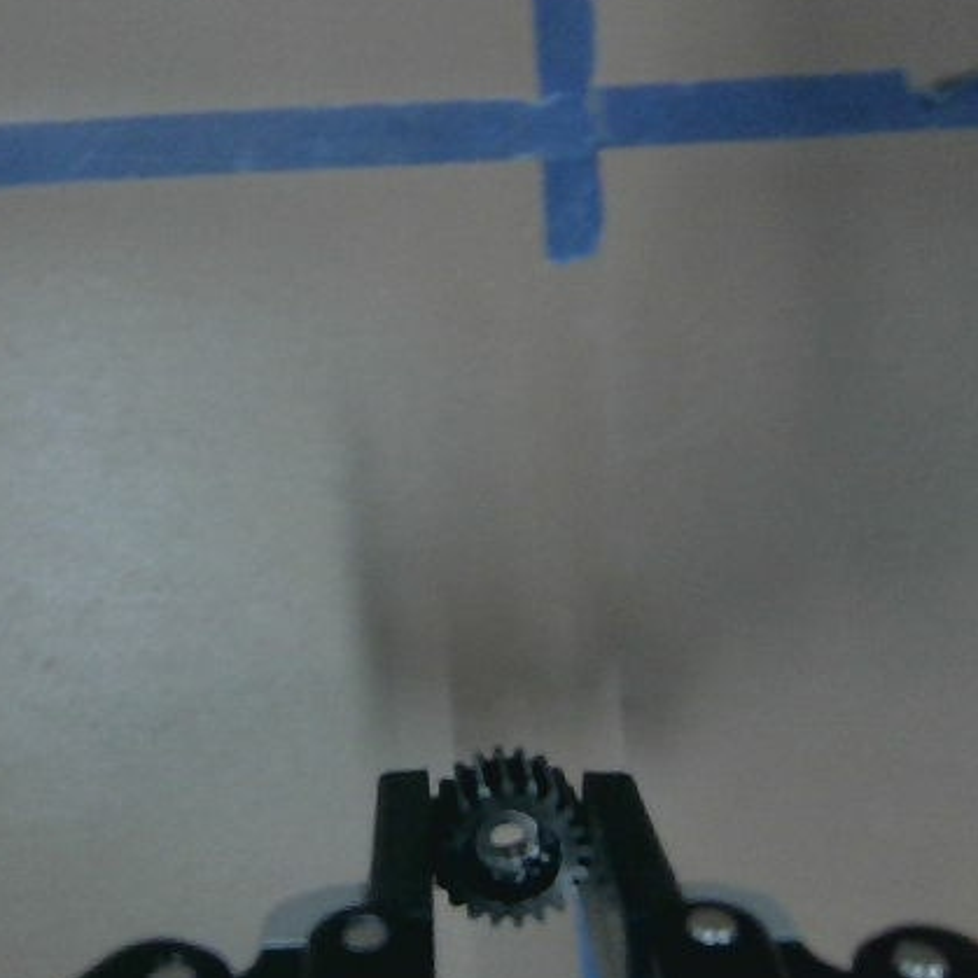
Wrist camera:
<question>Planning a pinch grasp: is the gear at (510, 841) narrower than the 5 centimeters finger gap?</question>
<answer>Yes</answer>
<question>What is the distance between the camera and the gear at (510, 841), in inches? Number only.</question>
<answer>5.7</answer>
